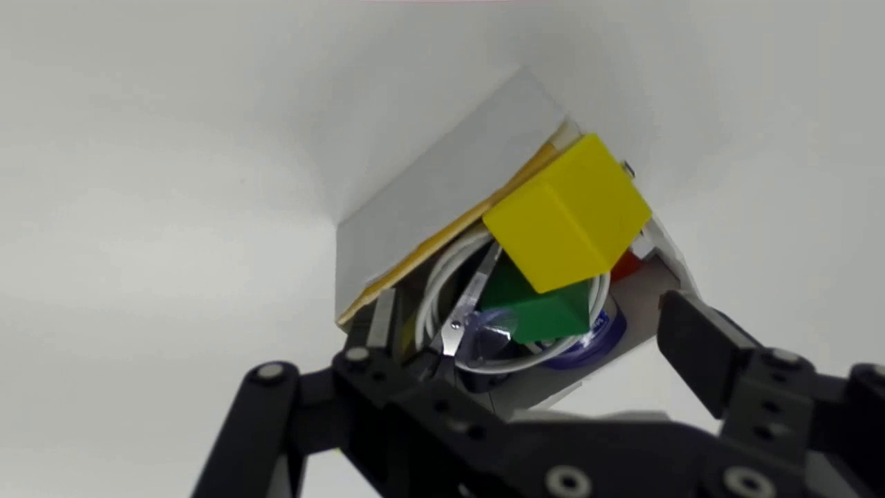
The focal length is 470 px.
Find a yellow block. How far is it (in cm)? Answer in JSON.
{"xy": [567, 214], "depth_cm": 20.1}
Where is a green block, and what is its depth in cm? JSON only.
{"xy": [543, 312], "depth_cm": 27.6}
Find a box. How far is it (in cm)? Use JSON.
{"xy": [442, 190], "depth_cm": 28.0}
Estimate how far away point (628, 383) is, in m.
0.538
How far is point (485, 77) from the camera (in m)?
0.306
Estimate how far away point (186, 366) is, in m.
0.420
